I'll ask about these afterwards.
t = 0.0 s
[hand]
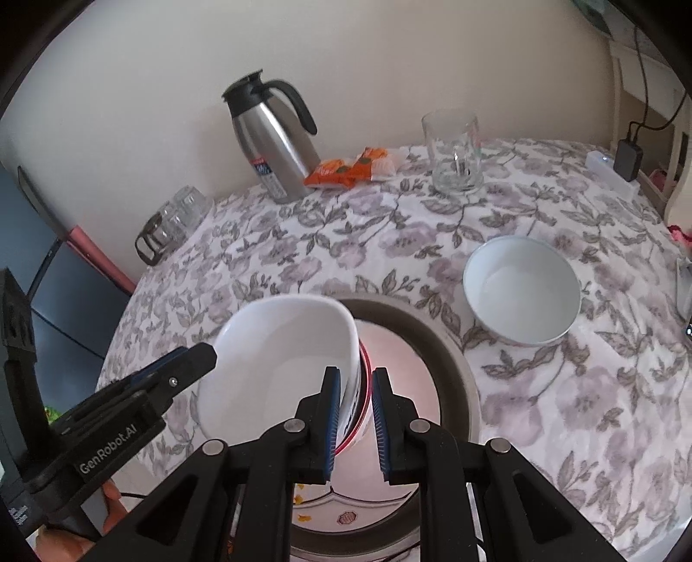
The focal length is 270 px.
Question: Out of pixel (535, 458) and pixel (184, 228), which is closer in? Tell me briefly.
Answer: Depth-wise, of pixel (535, 458) and pixel (184, 228), the nearer is pixel (535, 458).

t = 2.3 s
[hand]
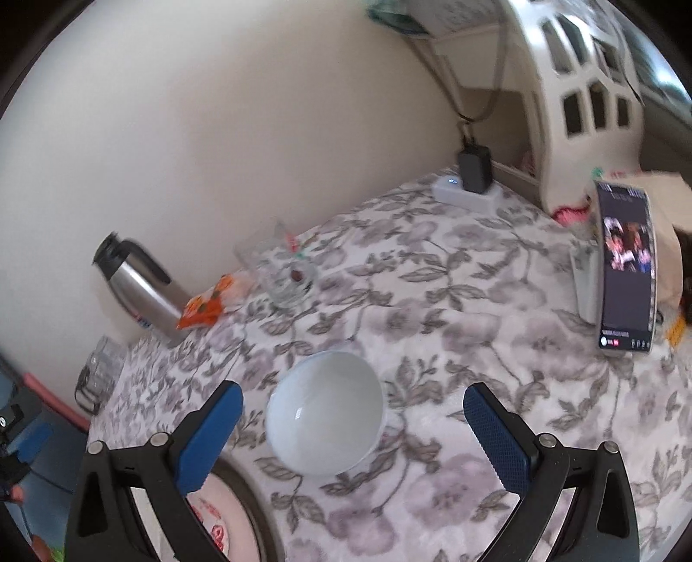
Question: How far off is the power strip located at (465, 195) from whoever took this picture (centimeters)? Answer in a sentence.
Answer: From the lens, the power strip located at (465, 195) is about 35cm away.

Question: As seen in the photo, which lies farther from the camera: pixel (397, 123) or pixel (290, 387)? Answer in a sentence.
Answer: Between pixel (397, 123) and pixel (290, 387), the one lying at greater depth is pixel (397, 123).

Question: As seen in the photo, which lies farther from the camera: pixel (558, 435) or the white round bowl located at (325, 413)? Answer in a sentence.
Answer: Between pixel (558, 435) and the white round bowl located at (325, 413), the object deeper in the scene is the white round bowl located at (325, 413).

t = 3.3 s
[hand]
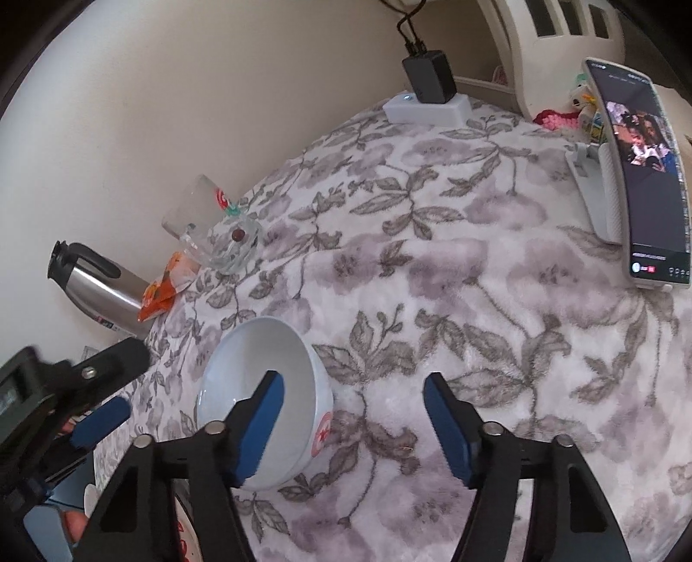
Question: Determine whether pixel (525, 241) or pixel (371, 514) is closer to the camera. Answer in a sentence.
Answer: When pixel (525, 241) and pixel (371, 514) are compared by distance to the camera, the closer is pixel (371, 514).

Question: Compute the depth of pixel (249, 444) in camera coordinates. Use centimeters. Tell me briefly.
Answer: Pixel (249, 444) sits 7cm from the camera.

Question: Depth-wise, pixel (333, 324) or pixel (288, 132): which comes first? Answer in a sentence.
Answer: In the depth comparison of pixel (333, 324) and pixel (288, 132), the closer one is pixel (333, 324).

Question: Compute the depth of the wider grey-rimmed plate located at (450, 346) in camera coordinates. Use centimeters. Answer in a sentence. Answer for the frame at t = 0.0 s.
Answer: Measured from the camera, the wider grey-rimmed plate located at (450, 346) is 19cm away.

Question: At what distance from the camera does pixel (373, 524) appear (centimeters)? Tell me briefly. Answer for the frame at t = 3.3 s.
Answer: The estimated depth of pixel (373, 524) from the camera is 12cm.

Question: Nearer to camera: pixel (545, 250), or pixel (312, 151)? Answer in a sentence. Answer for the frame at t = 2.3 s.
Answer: Of pixel (545, 250) and pixel (312, 151), nearest the camera position is pixel (545, 250).

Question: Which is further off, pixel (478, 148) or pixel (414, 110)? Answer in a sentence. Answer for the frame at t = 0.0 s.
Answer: In terms of distance to the camera, between pixel (478, 148) and pixel (414, 110) the larger belongs to pixel (414, 110).

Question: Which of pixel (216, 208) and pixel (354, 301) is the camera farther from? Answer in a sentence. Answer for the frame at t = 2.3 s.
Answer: Of pixel (216, 208) and pixel (354, 301), the camera is farther from pixel (216, 208).

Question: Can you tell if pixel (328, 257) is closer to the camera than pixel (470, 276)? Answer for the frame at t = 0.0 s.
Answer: Nope.

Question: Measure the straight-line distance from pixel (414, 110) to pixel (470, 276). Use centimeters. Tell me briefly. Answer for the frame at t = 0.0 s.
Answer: The distance of pixel (414, 110) from pixel (470, 276) is about 42cm.

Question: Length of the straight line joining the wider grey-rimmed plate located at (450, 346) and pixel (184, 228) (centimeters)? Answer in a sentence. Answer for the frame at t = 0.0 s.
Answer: distance from the wider grey-rimmed plate located at (450, 346) to pixel (184, 228) is roughly 68cm

